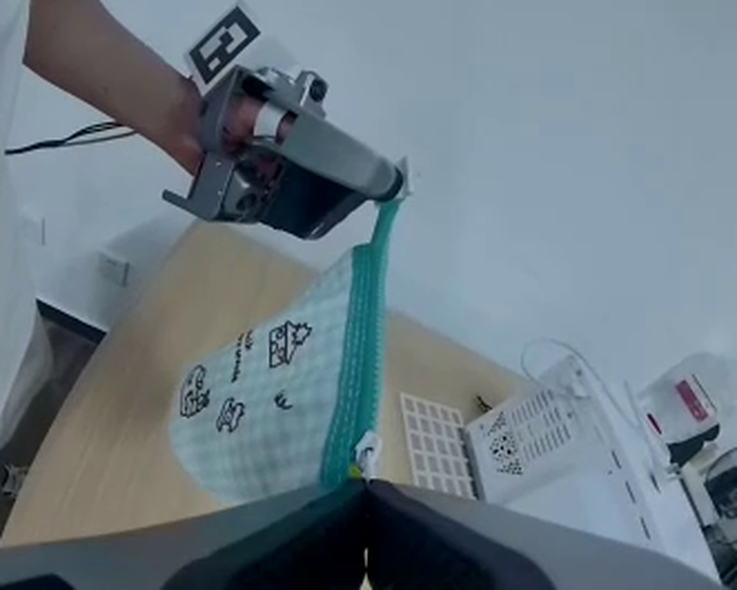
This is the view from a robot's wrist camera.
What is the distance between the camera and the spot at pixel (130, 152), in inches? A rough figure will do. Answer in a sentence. The spot at pixel (130, 152) is at a depth of 26 inches.
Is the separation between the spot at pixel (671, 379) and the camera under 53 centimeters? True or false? false
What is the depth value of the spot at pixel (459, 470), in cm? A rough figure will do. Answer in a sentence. Looking through the camera, the spot at pixel (459, 470) is about 52 centimeters away.
